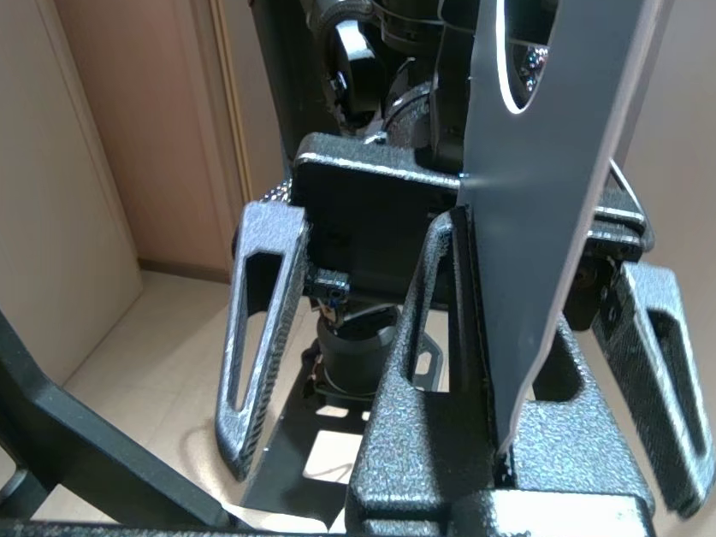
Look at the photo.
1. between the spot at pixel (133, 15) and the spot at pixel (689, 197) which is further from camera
the spot at pixel (133, 15)
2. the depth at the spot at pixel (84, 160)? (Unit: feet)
about 4.1 feet
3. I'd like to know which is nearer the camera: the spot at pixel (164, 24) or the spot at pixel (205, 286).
the spot at pixel (164, 24)
